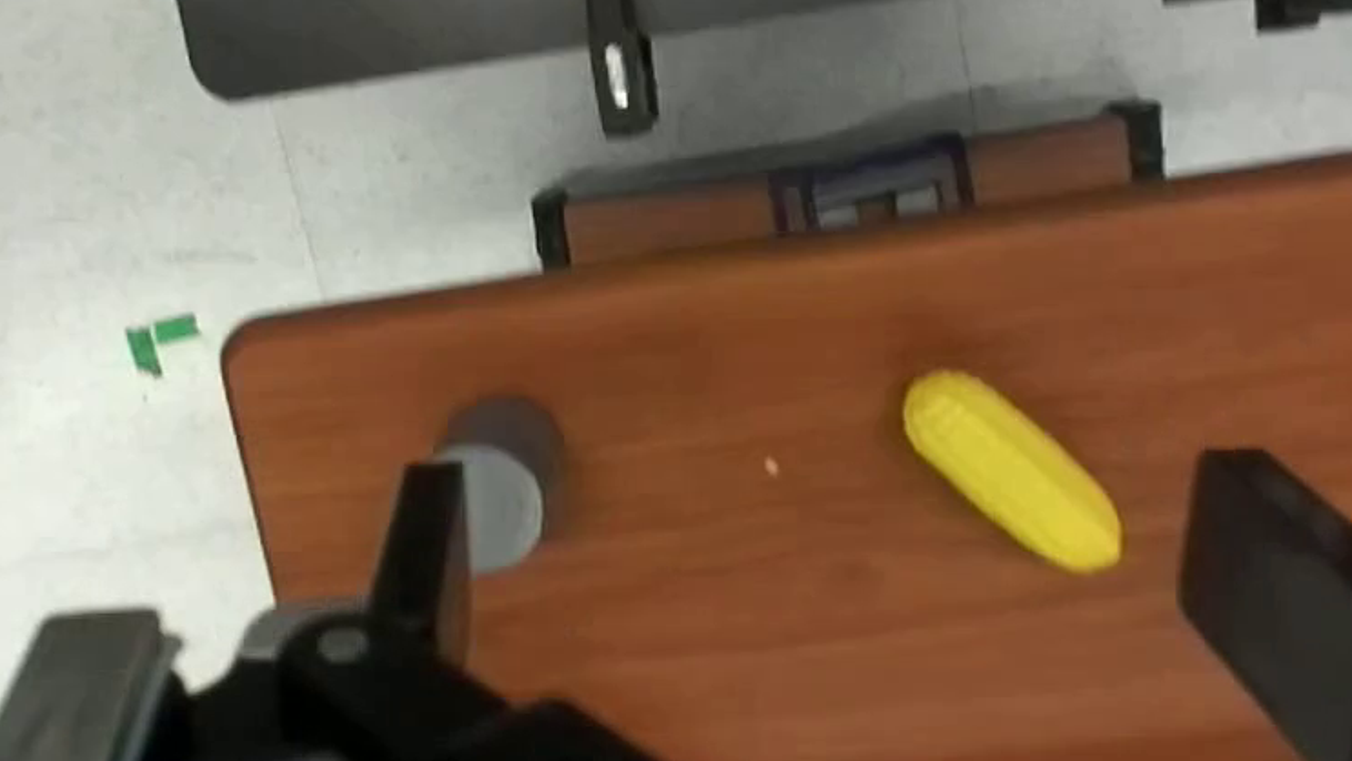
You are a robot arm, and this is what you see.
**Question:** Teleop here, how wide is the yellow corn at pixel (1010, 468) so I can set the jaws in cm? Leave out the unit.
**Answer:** 3.3

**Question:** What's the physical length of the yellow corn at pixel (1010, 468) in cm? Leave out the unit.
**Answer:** 8.9

